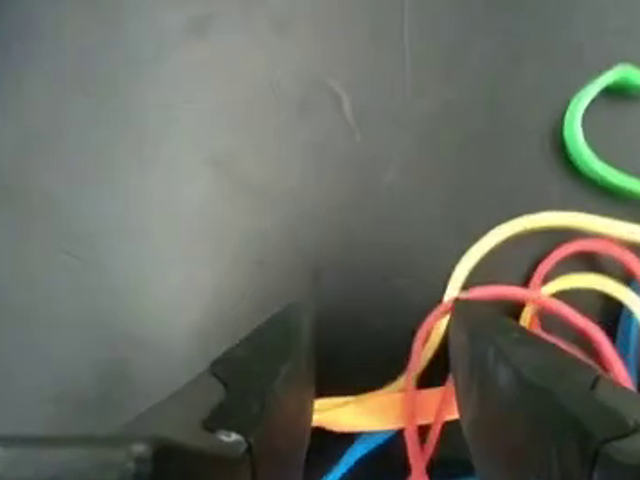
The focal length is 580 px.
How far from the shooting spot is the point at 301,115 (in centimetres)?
12.4

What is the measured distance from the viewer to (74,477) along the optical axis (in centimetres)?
3.5

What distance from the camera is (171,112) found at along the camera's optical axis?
124 millimetres

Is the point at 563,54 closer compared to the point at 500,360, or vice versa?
the point at 500,360

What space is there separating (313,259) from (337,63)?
0.043 meters

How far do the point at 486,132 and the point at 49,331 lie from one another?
0.328 feet

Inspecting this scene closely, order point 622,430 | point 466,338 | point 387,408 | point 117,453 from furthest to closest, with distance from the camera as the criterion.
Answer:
point 387,408 > point 466,338 > point 622,430 > point 117,453

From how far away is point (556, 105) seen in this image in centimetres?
12.4

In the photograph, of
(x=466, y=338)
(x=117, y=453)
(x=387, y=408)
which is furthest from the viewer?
(x=387, y=408)

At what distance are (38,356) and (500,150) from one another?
4.13 inches

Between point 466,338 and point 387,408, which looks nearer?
point 466,338

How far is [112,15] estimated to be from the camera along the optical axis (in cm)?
12.6

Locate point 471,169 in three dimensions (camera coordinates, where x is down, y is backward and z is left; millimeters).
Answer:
(-15, -123, -32)

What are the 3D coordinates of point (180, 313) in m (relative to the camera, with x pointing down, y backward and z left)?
(0.015, -0.120, 0.028)

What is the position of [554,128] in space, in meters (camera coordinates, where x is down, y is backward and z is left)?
(-0.024, -0.124, -0.051)

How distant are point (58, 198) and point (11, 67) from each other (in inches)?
1.21

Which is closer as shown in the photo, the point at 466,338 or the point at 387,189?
the point at 466,338

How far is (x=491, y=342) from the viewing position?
86 mm

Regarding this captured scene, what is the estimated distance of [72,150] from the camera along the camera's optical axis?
4.84 inches

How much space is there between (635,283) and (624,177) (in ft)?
0.072

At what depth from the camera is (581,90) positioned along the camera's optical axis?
12.4 cm

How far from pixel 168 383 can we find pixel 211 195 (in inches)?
1.55

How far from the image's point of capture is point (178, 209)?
4.80 inches
